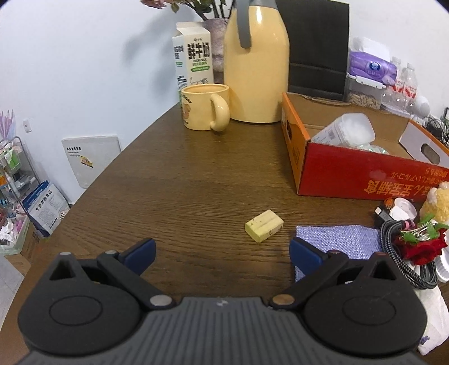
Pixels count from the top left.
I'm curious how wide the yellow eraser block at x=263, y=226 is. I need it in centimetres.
2.3cm
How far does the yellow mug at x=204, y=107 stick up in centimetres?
7.4cm
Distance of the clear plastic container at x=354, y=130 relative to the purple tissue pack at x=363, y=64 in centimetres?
33.0cm
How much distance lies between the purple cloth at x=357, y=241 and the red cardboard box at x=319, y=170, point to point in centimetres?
8.7cm
